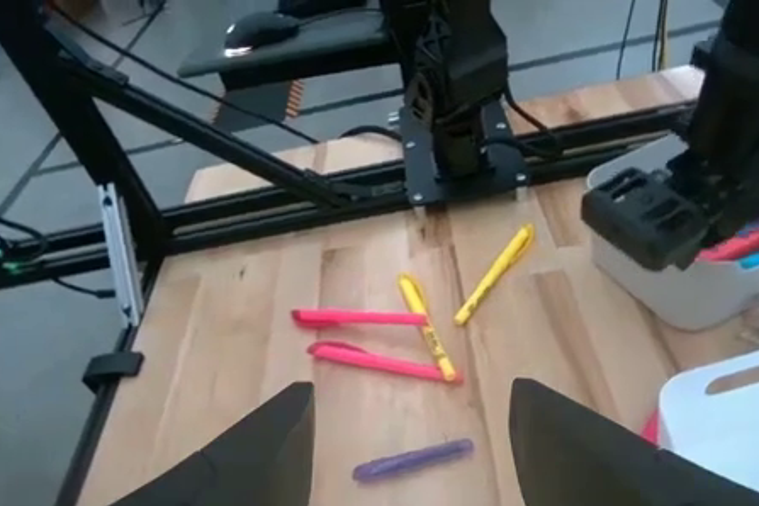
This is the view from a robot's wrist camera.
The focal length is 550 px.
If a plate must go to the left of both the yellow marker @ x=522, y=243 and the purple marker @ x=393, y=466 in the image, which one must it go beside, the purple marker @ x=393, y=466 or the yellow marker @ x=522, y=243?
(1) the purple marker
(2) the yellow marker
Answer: (1) the purple marker
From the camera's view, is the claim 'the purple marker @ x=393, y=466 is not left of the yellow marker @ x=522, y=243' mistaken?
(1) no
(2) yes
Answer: (2) yes
